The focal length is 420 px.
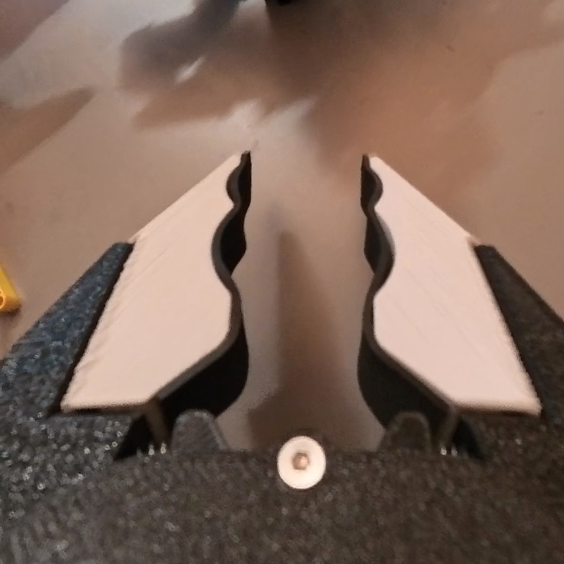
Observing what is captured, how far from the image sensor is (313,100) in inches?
6.89

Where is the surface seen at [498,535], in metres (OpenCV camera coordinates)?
(0.024, 0.026, 0.051)

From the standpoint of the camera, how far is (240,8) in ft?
0.632

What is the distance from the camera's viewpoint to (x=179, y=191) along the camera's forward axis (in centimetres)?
18.3

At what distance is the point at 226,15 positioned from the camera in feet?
0.637

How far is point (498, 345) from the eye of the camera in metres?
0.072

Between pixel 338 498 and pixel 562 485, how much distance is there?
0.029m

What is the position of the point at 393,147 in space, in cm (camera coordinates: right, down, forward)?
(4.8, -5.9, 16.3)

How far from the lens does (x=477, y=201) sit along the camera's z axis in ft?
0.499

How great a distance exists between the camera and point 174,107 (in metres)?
0.191

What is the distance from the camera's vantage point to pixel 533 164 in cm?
14.9

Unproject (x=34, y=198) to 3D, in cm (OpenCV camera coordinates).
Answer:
(-11.4, -4.4, 19.9)

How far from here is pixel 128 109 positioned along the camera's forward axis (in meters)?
0.197
